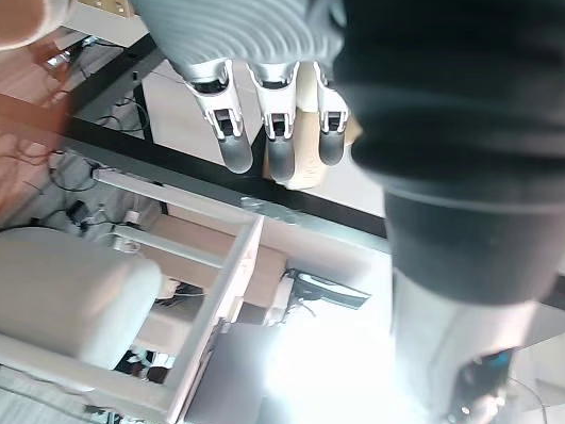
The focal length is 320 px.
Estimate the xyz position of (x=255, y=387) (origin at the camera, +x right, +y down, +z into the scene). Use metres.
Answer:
(-0.081, 0.548, 0.999)

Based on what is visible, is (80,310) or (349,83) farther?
(80,310)

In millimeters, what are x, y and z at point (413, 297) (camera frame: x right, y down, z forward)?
(27, 18, 65)

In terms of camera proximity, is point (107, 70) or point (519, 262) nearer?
point (519, 262)

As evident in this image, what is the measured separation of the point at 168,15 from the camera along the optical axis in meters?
0.068

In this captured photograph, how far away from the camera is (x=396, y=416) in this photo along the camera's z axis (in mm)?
92

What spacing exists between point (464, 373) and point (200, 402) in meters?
1.090

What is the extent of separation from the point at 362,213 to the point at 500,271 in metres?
0.214

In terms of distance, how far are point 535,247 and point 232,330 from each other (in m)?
1.151

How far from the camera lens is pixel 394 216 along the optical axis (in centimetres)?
6.7

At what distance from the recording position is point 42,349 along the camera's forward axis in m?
0.844

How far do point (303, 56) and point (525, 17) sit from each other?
0.142ft

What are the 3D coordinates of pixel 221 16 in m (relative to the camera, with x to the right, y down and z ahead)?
(-0.012, -0.040, 0.066)

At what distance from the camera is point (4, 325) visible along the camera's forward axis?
86.2cm

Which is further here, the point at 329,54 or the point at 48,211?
the point at 48,211

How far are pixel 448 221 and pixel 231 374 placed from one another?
1.107 m

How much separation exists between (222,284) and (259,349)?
1.046 ft

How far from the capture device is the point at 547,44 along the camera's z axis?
45mm

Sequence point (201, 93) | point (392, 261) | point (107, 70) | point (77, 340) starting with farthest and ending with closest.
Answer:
point (77, 340)
point (107, 70)
point (201, 93)
point (392, 261)

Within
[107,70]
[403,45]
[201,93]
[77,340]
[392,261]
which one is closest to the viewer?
[403,45]

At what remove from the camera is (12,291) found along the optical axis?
2.837ft

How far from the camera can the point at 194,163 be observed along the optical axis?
0.863 ft

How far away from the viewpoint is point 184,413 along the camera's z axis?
0.951m
